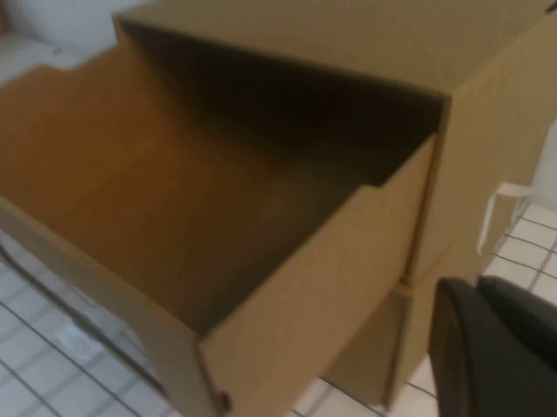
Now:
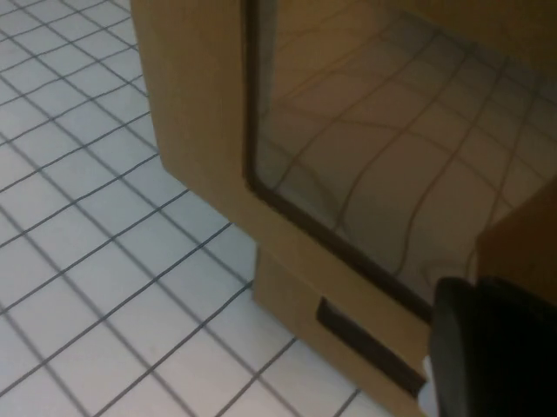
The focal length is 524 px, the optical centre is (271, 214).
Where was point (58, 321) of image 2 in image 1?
[41, 313]
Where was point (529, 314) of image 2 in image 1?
on the gripper
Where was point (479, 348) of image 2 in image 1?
on the gripper
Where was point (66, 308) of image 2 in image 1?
[46, 306]
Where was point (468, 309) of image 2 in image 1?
on the gripper
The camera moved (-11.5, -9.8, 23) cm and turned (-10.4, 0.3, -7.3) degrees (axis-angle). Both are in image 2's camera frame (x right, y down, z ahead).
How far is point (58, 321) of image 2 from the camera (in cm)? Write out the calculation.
Same point in image 1: (41, 313)
Lens distortion: small
With the camera's turn undone = (41, 313) rotated by (10.4, -0.3, 7.3) degrees = (36, 187)
Shift in y = 187 - 321 = -134 px
Pixels from centre = 187 - 214 = -27 px
Depth = (focal length · move down - pixels from centre · move ahead) / shift = (524 · (-9.8) - (-27) · 23) / (-134) = (-5135.2 - (-621)) / (-134) = -4514.2 / (-134) = 33.7 cm
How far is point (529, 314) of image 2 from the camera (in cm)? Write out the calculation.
Same point in image 1: it moves with the camera, so can't triangulate
Depth by eye ≈ 9.6 cm
